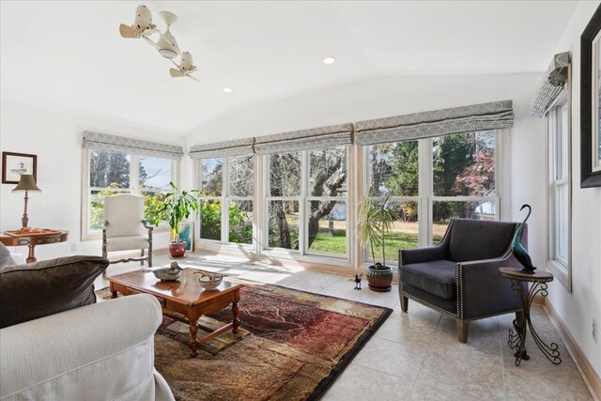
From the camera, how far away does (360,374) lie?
1925 millimetres

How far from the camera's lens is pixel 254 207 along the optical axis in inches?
206

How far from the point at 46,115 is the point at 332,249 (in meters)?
4.63

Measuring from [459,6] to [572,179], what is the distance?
1553mm

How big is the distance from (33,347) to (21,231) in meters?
3.90

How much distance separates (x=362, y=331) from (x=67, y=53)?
13.6 feet

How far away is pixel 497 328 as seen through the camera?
101 inches

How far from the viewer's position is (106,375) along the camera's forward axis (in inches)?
44.6

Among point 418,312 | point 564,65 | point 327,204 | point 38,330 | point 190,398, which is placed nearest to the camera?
point 38,330

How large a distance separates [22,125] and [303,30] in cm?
408

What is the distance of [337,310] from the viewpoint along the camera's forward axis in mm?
2949

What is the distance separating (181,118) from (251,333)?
4.33 meters

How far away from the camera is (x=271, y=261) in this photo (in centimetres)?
498

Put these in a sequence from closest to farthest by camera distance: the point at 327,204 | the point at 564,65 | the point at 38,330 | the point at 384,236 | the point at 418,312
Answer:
the point at 38,330 → the point at 564,65 → the point at 418,312 → the point at 384,236 → the point at 327,204

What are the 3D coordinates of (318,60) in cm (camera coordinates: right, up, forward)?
(22, 166, 350)

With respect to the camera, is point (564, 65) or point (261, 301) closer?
point (564, 65)

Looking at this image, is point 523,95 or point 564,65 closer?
point 564,65

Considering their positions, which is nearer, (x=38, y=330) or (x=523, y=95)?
(x=38, y=330)

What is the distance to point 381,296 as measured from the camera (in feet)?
11.1

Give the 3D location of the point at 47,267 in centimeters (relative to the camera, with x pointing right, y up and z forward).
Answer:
(-95, -25, 111)

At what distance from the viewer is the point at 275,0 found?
8.16 ft

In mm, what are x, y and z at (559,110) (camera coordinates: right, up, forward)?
(2452, 854, 2805)

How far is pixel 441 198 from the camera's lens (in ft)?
12.2
